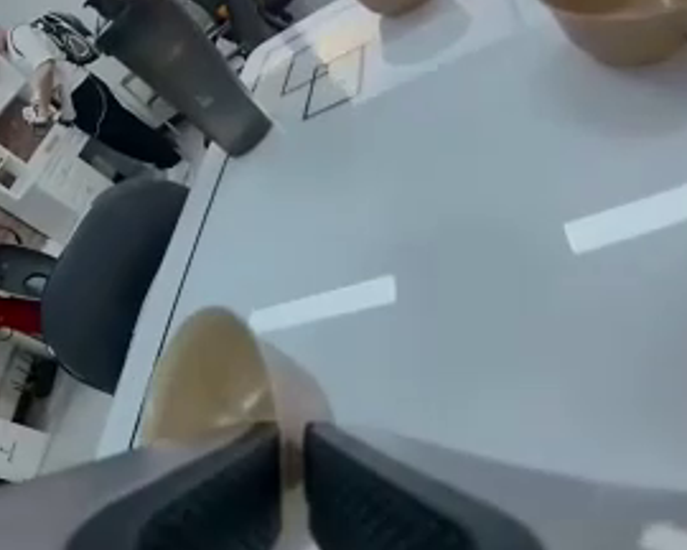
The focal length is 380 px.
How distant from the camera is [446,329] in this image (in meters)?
0.204

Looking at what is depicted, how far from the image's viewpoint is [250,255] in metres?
0.318

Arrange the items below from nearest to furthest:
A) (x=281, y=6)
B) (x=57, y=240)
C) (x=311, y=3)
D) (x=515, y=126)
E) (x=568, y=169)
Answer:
1. (x=568, y=169)
2. (x=515, y=126)
3. (x=281, y=6)
4. (x=311, y=3)
5. (x=57, y=240)

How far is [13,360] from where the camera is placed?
7.028ft

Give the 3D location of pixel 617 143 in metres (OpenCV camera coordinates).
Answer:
(0.158, -0.070, 0.192)

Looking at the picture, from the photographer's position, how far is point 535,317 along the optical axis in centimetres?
18.3

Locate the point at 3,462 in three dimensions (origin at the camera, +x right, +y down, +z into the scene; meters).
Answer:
(-1.895, 1.159, 1.627)

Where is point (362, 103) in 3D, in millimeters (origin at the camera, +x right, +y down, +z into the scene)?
(20, -157, 332)

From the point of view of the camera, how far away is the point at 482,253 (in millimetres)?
212

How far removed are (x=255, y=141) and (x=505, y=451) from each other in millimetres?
362

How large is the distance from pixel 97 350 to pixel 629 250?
732 millimetres

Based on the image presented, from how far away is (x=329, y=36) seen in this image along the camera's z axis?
1.436 feet

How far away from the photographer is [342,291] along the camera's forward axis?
25.1 centimetres

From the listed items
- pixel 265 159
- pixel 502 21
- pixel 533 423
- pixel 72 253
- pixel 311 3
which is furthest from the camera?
pixel 311 3

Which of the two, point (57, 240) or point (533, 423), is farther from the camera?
point (57, 240)

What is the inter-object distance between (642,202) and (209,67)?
0.363 m

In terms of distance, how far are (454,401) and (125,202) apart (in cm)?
74.4

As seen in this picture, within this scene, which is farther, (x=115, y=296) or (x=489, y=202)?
(x=115, y=296)

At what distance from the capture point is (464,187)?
23.7 cm

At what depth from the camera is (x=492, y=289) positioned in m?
0.201

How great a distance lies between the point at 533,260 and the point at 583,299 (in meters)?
0.033

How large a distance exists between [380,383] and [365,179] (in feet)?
0.497
